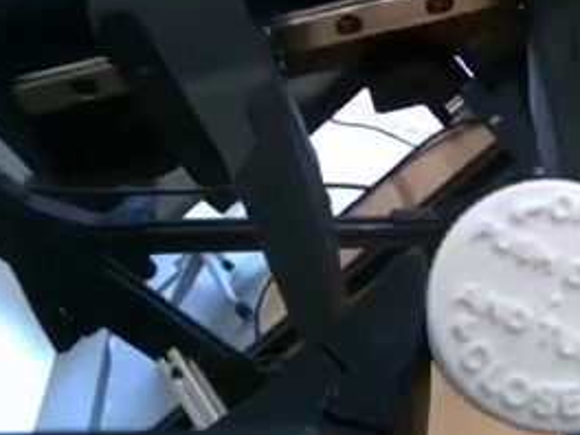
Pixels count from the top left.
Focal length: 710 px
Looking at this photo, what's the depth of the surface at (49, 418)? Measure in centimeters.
314.6 cm.
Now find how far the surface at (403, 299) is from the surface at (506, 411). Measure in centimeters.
2.5 cm.
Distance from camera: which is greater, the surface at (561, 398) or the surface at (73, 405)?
The surface at (73, 405).
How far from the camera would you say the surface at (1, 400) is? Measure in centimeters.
311.7 cm.
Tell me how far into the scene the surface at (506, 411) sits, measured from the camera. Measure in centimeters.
6.4 cm.
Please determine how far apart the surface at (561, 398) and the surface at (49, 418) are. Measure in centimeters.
332.2 cm.
